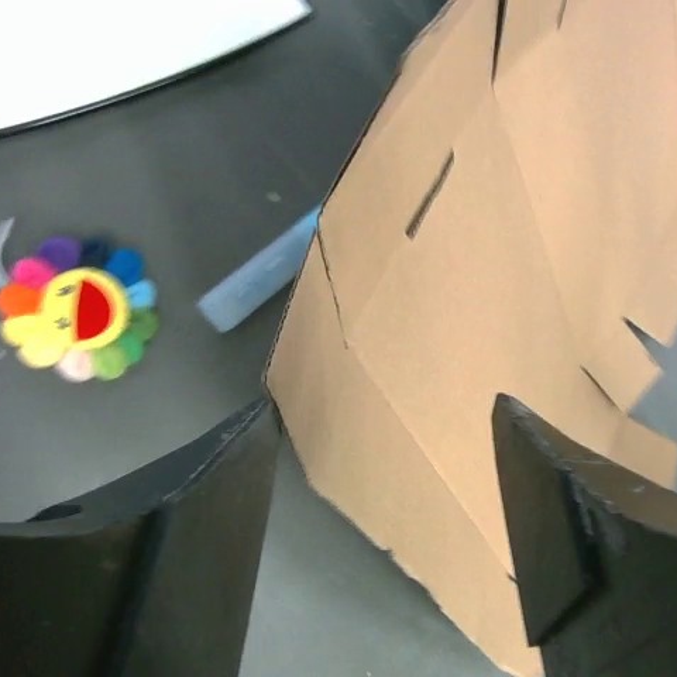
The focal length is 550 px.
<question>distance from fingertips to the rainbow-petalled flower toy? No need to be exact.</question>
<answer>Roughly 19 centimetres</answer>
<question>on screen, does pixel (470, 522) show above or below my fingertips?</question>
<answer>Below</answer>
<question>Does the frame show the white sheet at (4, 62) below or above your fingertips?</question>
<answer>Above</answer>
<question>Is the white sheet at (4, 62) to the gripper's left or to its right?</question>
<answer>Left</answer>
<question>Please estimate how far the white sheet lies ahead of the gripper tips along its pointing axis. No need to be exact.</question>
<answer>Roughly 18 centimetres</answer>
